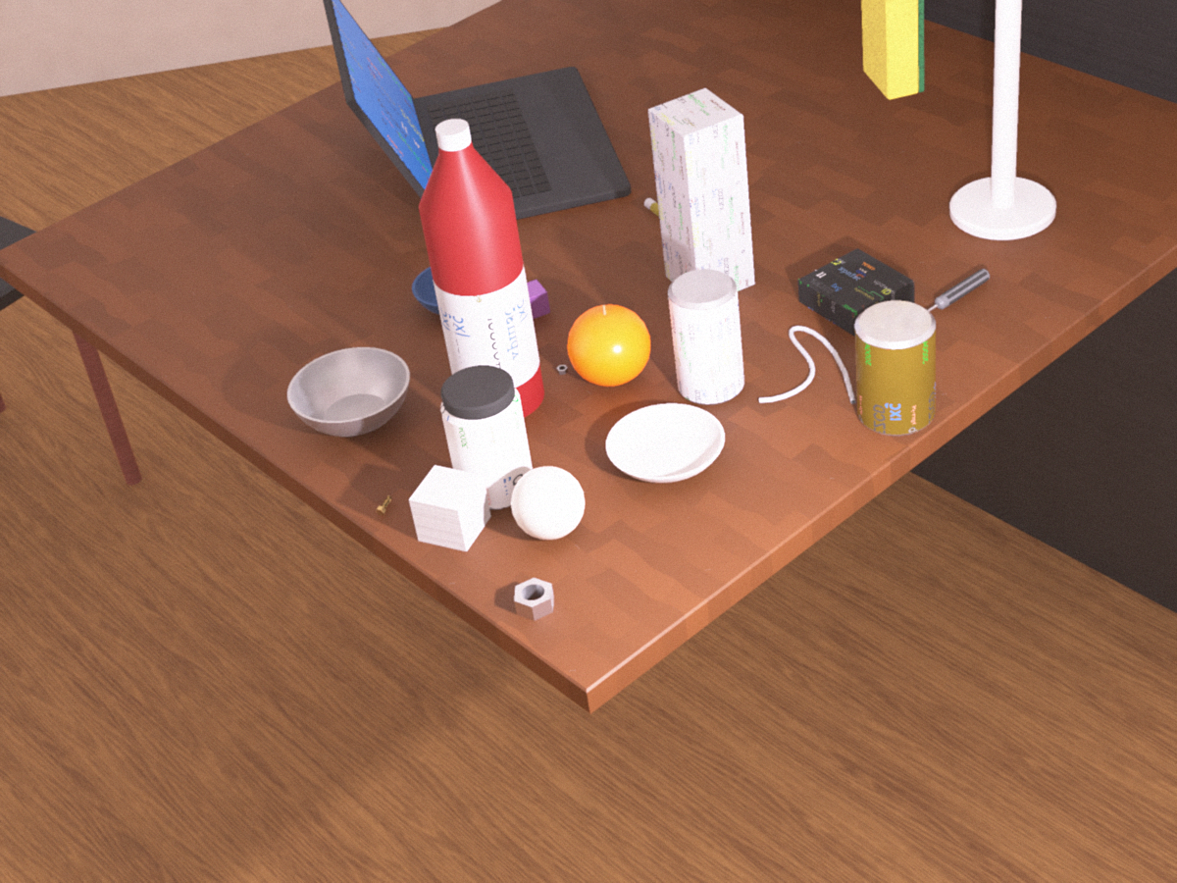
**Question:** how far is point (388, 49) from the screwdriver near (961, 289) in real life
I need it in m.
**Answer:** 2.6

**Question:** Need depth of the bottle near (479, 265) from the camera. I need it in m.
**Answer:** 1.7

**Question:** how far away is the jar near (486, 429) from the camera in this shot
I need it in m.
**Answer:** 1.7

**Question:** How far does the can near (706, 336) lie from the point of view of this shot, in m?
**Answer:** 1.8

